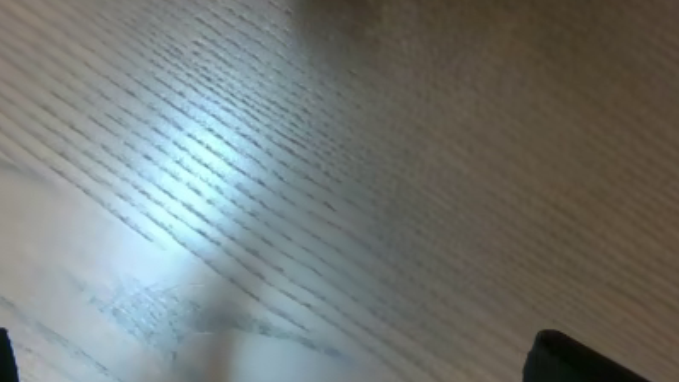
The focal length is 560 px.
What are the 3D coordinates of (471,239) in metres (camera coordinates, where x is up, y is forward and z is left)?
(-0.018, 0.218, -0.049)

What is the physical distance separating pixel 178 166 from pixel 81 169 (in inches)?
1.61

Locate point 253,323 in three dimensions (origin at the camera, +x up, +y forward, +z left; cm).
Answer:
(-5.6, 23.5, 3.7)

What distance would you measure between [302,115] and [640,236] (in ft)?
0.42

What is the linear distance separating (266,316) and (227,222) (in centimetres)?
4.5

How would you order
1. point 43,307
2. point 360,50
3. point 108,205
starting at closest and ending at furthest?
point 360,50 < point 108,205 < point 43,307

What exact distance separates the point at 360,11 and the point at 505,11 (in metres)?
0.05

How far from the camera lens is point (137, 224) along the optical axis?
21.9cm

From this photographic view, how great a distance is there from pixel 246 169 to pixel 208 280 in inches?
2.08

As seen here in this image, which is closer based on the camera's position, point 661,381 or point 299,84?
point 299,84

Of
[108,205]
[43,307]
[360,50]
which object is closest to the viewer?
[360,50]

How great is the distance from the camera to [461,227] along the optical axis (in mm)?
216

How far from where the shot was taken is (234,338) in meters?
0.24

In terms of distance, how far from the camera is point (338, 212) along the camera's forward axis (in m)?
0.21

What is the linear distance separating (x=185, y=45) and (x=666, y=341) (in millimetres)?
214

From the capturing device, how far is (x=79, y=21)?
0.19 m

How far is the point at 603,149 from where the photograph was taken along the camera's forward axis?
0.20m

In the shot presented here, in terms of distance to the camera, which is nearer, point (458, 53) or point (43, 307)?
point (458, 53)

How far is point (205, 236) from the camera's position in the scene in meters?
0.22

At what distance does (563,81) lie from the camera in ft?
0.64

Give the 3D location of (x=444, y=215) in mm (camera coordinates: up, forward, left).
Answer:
(-9, 215, -38)

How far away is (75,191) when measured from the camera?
0.21 metres

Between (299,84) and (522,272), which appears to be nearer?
(299,84)
